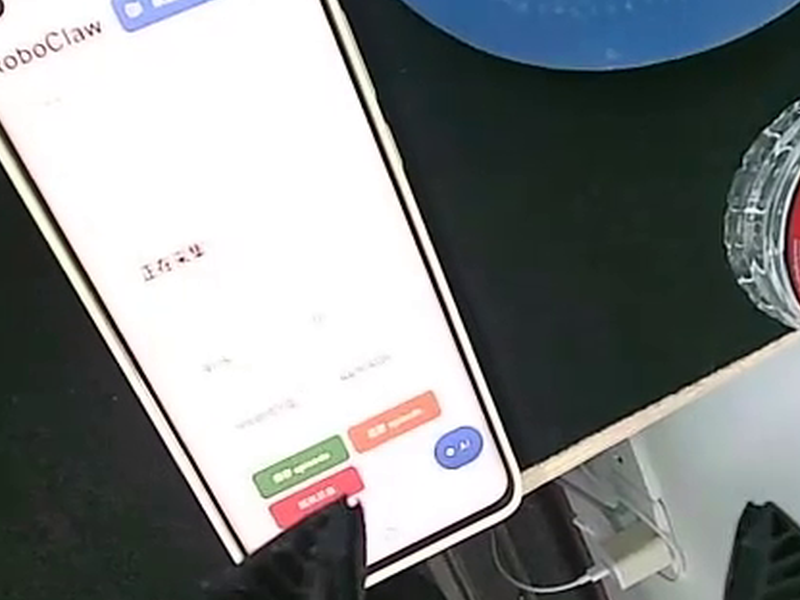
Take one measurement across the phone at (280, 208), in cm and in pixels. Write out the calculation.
Real span ≈ 7.8 cm
Edges: (85, 306), (395, 151)
Apparent span = √((395 - 85)² + (306 - 151)²) = 347 px
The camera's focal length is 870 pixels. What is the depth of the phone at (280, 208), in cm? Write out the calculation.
Distance from the camera = focal length × real span / apparent span = 870 × 7.8 / 347 = 19.6 cm
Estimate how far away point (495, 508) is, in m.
0.24
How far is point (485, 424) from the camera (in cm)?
22.9
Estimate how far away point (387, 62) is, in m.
0.20
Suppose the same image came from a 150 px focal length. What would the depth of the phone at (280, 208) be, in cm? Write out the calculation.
Distance from the camera = focal length × real span / apparent span = 150 × 7.8 / 347 = 3.4 cm
